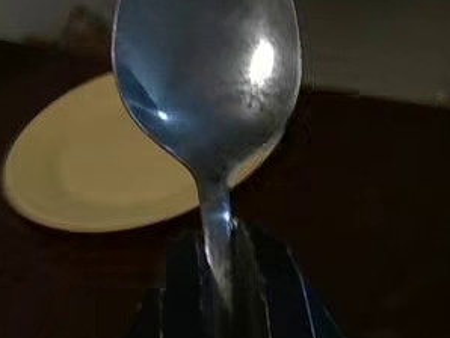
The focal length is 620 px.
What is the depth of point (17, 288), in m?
0.396
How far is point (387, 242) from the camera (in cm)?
34.2
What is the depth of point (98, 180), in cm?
46.0
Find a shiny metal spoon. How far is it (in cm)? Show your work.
Pixel: (204, 30)
Opposite edges: (123, 100), (295, 100)
Size in pixels = 295 − 123 = 172 px
Physical size ≈ 3.3 cm
Depth = focal length × physical size / size in pixels = 620 × 3.3 / 172 = 11.9 cm
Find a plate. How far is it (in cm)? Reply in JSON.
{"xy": [83, 171], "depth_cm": 47.5}
